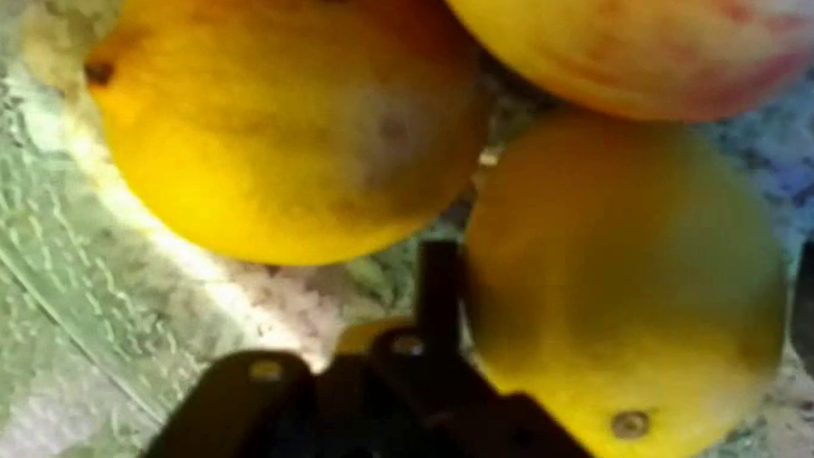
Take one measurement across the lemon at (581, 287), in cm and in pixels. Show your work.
True size: about 5.3 cm
Endpoints: (464, 274), (789, 311)
Apparent size = sqrt((789 - 464)^2 + (311 - 274)^2) = 327 px
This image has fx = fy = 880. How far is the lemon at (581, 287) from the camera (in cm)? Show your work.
Distance from the camera = focal length * true size / apparent size = 880 * 5.3 / 327 = 14.3 cm
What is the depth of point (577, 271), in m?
0.132
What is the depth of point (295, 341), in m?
0.219
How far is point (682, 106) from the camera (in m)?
0.123
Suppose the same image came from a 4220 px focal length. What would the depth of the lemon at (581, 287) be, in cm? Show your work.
Distance from the camera = focal length * true size / apparent size = 4220 * 5.3 / 327 = 68.4 cm
